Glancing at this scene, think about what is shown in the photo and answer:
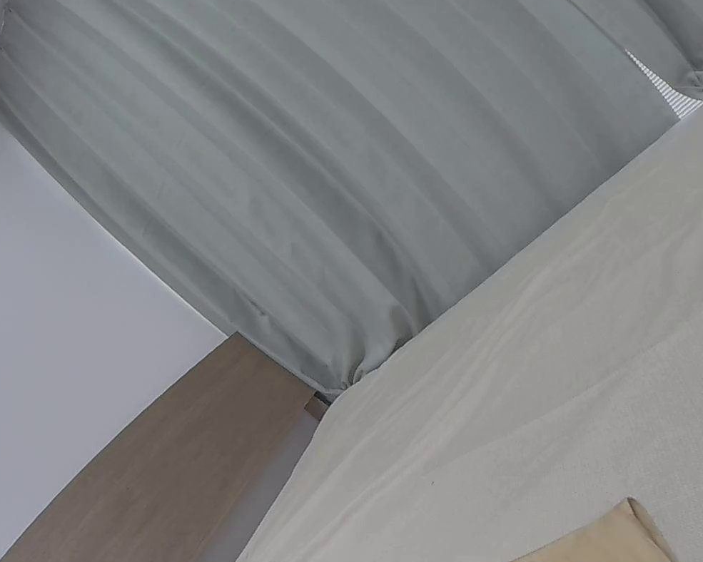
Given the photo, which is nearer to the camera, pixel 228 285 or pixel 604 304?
pixel 604 304

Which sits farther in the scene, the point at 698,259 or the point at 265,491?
the point at 265,491

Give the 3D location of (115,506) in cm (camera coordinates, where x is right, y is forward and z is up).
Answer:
(-64.7, 76.9, -54.3)

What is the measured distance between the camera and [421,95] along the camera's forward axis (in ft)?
2.976

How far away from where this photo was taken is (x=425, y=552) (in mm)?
287

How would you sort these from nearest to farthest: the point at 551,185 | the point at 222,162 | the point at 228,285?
1. the point at 551,185
2. the point at 222,162
3. the point at 228,285

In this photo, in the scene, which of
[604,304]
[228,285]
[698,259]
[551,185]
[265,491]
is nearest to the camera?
[698,259]

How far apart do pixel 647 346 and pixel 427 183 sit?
2.605ft

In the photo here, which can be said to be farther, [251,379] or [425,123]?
[251,379]

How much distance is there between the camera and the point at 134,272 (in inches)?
56.40

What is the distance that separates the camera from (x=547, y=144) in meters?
0.841

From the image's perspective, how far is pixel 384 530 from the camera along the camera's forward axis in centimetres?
37.7

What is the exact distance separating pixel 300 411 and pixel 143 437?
55.0cm

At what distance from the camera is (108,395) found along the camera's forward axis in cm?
103.4

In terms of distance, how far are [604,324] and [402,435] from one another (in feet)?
1.221

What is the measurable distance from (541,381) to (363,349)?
92.7 centimetres

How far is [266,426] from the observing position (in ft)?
3.871

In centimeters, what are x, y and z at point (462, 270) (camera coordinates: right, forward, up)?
(31.7, 104.7, 3.7)

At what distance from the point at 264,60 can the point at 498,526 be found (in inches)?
46.61

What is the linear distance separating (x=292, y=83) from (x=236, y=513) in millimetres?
1217

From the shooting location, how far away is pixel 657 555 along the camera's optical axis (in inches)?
4.67

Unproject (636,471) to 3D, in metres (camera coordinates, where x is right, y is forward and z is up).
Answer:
(0.190, 0.178, -0.116)

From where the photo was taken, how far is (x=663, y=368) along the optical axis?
0.228 m
